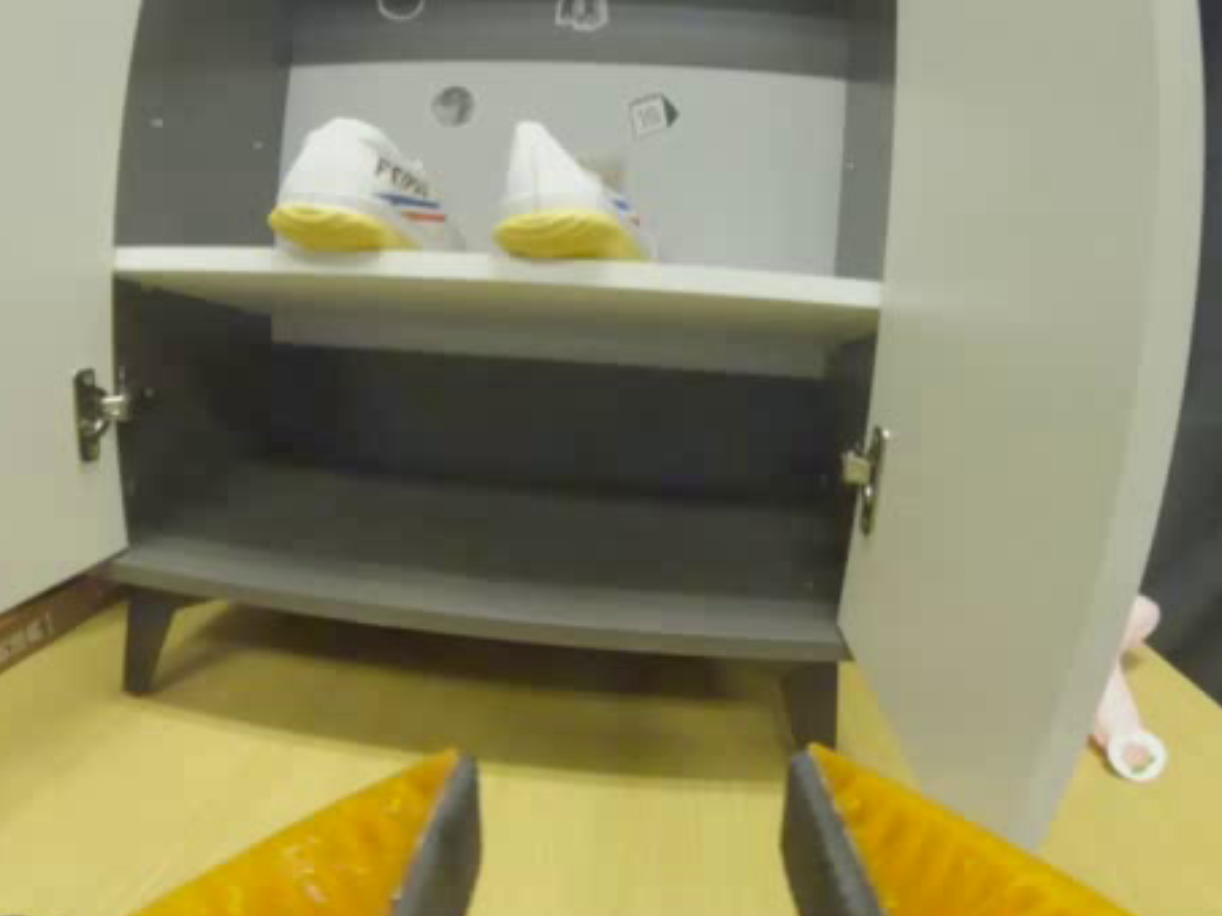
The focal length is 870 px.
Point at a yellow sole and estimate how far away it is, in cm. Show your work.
Location: (551, 237)
Edge pixels: (494, 235), (638, 235)
Apparent size = 638 − 494 = 144 px
Physical size ≈ 6.5 cm
Distance from the camera = focal length × physical size / apparent size = 870 × 6.5 / 144 = 39.3 cm
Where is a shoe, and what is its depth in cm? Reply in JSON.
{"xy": [359, 201], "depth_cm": 37.1}
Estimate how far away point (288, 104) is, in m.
0.593
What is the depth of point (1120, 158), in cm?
16.6
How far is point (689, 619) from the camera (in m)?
0.429
